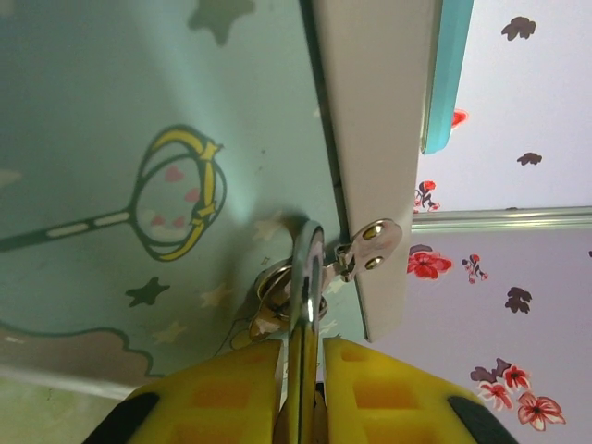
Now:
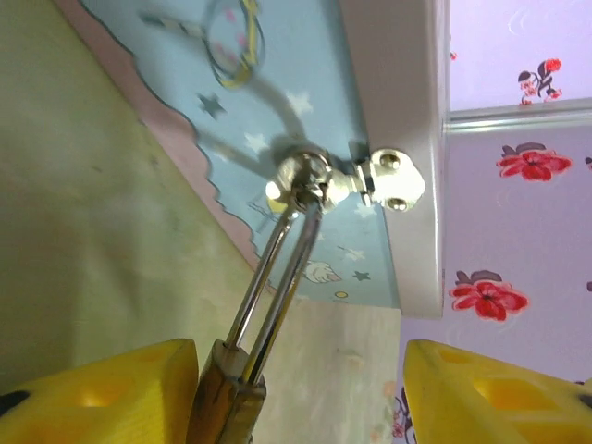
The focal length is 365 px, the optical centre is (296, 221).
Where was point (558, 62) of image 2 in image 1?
[433, 183]
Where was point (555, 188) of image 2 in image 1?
[441, 285]
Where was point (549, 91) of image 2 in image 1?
[430, 203]
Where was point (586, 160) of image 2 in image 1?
[463, 261]
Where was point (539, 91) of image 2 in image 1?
[423, 203]
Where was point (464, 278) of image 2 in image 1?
hidden
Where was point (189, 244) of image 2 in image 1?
[60, 408]
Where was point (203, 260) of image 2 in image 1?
[74, 417]
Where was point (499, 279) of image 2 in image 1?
hidden
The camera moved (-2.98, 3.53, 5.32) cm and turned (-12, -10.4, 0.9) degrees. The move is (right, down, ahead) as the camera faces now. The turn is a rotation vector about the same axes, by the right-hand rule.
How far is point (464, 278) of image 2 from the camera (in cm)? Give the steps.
Same point in image 1: hidden, so can't triangulate
Estimated depth ≈ 65.0 cm
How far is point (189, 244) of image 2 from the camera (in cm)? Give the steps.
Same point in image 1: (60, 408)
Lens distortion: small
With the camera's turn undone = (60, 408) rotated by (12, 10.4, -0.9) degrees = (160, 311)
Shift in y = 311 − 244 = 67 px
Pixels from centre = 311 − 221 = 90 px
Depth = (focal length × move down − pixels from centre × move ahead) ÷ shift = (365 × 3.53 − 90 × 5.32) ÷ 67 = (1288.45 − 478.8) ÷ 67 = 809.65 ÷ 67 = 12.1 cm
